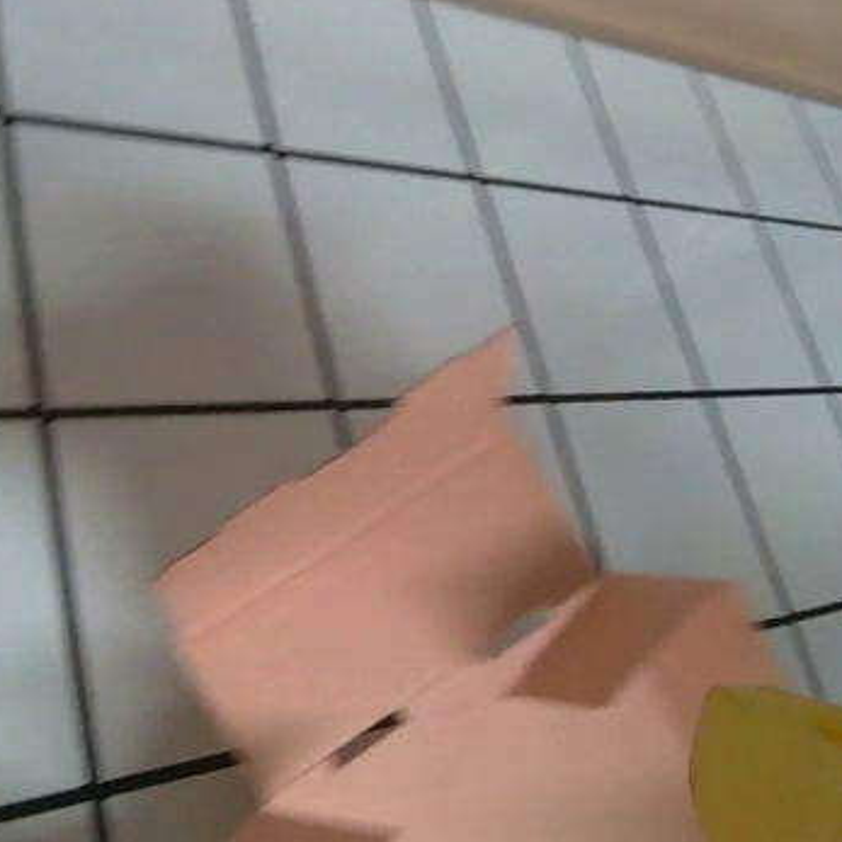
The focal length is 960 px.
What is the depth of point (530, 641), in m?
0.24
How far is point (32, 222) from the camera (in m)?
0.29
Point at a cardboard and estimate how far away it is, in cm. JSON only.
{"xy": [474, 794], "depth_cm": 23.5}
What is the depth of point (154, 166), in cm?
32.3
